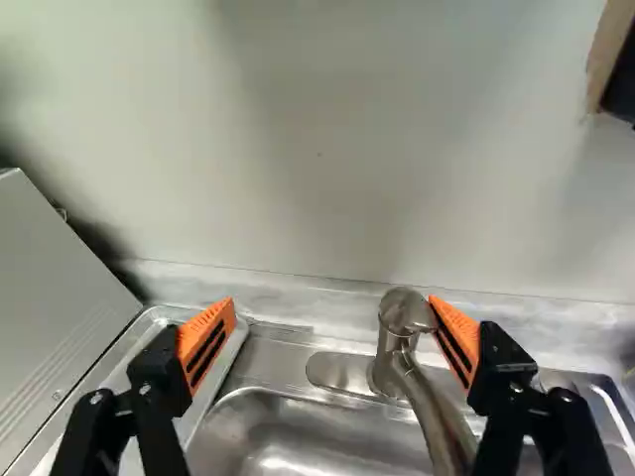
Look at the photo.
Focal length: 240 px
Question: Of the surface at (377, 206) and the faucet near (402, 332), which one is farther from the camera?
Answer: the surface at (377, 206)

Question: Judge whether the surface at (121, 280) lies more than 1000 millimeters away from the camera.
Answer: nope

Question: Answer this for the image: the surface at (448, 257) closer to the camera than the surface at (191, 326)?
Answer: nope

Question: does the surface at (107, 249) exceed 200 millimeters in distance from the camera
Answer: yep

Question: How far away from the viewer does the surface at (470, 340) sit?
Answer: 127 millimeters

